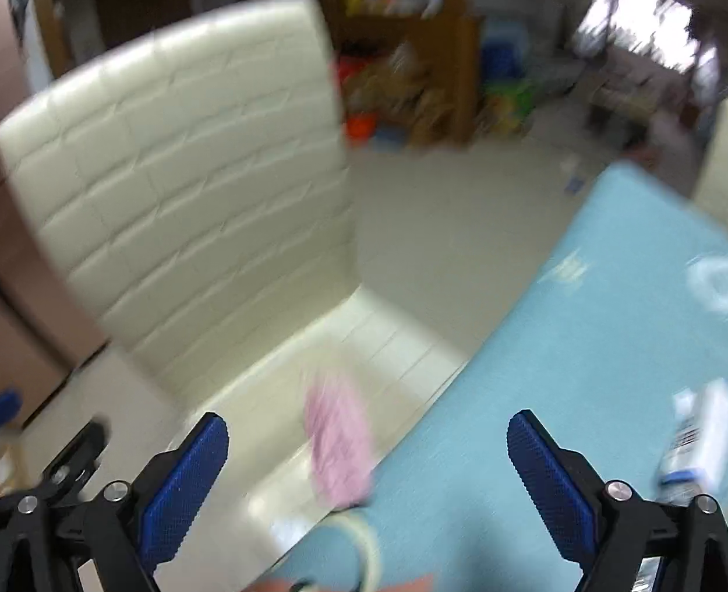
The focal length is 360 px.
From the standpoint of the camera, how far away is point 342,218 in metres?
0.527

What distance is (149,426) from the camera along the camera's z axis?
0.963 metres

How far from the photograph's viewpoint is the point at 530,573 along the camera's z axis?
0.397ft

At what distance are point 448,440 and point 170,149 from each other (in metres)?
0.366

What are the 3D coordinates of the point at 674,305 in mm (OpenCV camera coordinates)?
(267, 2, 224)

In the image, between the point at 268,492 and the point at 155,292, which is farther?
the point at 268,492

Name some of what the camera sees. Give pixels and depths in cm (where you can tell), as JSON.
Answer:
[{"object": "crumpled pink paper wrapper", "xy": [339, 443]}, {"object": "counter", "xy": [572, 385], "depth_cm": 19.0}]

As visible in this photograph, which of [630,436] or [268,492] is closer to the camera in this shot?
[630,436]

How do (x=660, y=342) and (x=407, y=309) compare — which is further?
(x=407, y=309)

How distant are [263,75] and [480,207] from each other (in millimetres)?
1445

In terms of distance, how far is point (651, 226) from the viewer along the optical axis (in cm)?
29.6

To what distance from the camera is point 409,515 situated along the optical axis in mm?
150

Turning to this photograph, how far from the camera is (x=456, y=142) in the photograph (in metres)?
2.041

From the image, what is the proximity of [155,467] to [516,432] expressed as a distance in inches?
4.23

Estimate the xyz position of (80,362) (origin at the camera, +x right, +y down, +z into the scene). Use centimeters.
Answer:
(-113.5, 24.1, 108.6)

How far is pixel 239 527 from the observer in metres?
0.376

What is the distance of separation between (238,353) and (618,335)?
499mm

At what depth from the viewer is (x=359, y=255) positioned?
1419 mm
